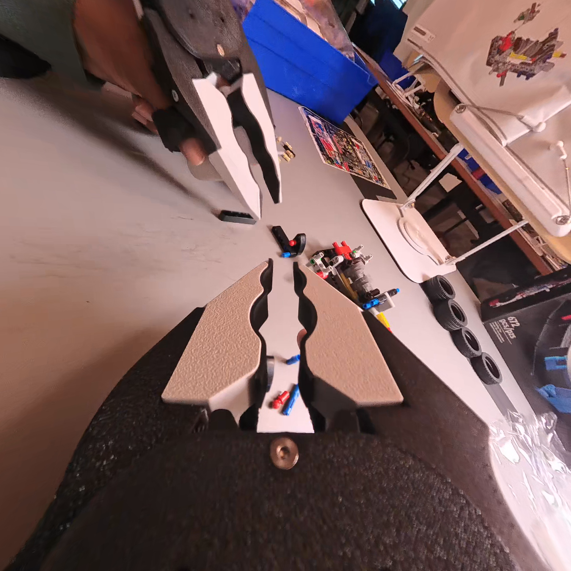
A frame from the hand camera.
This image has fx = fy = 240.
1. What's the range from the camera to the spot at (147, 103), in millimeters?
191 millimeters
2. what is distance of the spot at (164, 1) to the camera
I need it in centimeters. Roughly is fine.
13 centimeters
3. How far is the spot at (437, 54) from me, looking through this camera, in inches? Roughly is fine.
13 inches
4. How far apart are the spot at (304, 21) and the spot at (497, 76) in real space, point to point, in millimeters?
308 millimeters
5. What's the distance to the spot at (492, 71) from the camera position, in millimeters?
302 millimeters
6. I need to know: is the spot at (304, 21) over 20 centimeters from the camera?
yes
